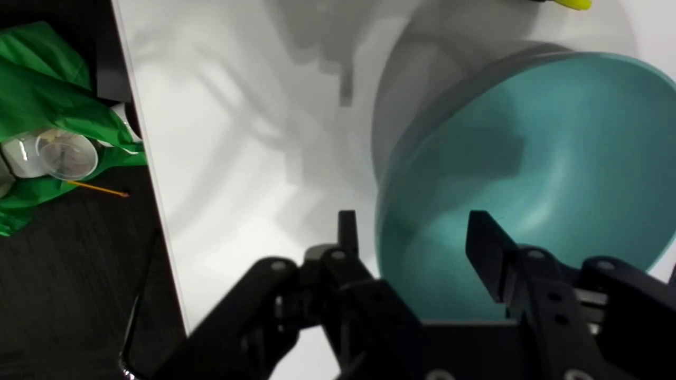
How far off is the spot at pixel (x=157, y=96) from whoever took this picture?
approximately 23.0 cm
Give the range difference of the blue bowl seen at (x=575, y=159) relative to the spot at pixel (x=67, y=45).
approximately -61.0 cm
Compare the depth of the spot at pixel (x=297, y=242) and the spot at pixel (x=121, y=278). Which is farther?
the spot at pixel (x=121, y=278)
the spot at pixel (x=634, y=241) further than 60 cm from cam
no
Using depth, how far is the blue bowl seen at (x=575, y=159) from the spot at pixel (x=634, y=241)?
approximately 5.8 cm
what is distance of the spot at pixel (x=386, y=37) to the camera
approximately 23.0 cm
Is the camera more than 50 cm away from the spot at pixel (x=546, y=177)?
no
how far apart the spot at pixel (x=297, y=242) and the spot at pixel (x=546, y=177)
approximately 17.7 cm
